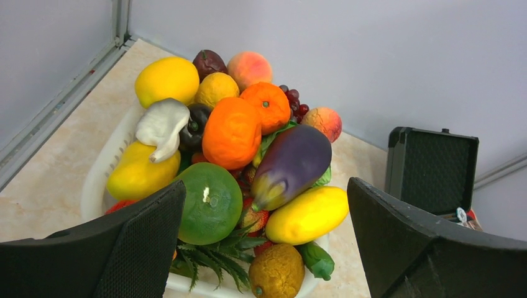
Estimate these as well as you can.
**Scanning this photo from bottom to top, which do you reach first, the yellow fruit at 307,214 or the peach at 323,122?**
the yellow fruit

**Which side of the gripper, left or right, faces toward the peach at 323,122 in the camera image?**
right

